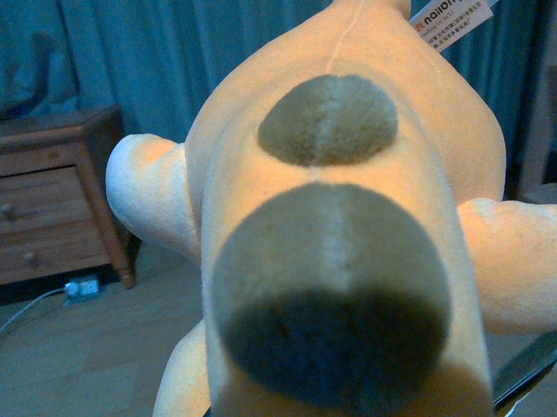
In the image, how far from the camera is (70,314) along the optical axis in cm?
98.2

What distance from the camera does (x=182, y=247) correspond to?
0.121 metres

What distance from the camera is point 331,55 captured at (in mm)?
99

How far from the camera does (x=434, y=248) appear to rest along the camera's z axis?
0.062 m

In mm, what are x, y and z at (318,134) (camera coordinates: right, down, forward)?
(7, -14, 62)

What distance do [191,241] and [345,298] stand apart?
0.073m

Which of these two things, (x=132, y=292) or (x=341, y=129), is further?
(x=132, y=292)

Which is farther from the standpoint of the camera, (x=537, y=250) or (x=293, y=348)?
(x=537, y=250)

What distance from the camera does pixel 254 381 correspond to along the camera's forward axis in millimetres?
55

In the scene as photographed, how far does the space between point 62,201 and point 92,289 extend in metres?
0.302

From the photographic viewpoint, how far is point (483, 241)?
9.5 cm

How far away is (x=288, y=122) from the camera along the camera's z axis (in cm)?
6.5

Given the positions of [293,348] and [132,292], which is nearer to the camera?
[293,348]

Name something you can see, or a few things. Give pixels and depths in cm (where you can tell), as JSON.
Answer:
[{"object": "white tag", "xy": [447, 16]}, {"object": "plush animal", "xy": [348, 216], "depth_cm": 5.8}]

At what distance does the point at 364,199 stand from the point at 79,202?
104.0 cm

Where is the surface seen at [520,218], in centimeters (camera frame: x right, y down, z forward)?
(6.4, 0.2, 9.1)

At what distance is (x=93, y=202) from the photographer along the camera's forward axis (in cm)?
94.3

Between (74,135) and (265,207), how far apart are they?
983 mm
